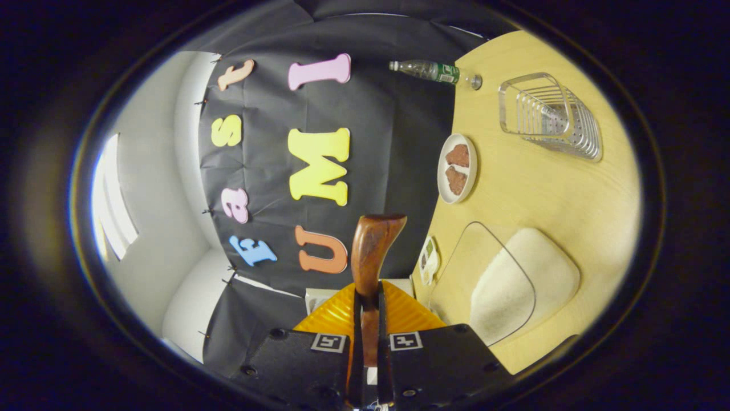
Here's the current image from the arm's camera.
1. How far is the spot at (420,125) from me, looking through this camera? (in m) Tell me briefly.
From the viewpoint of this photo, the spot at (420,125) is 0.599 meters away.
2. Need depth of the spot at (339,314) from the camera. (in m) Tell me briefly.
The spot at (339,314) is at a depth of 0.090 meters.
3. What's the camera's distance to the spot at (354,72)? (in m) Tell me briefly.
The camera is separated from the spot at (354,72) by 0.519 meters.
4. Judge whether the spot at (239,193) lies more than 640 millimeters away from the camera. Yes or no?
Yes
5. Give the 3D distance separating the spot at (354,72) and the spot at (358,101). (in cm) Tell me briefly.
As the crow flies, the spot at (354,72) to the spot at (358,101) is 15.0 centimeters.
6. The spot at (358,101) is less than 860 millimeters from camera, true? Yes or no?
Yes
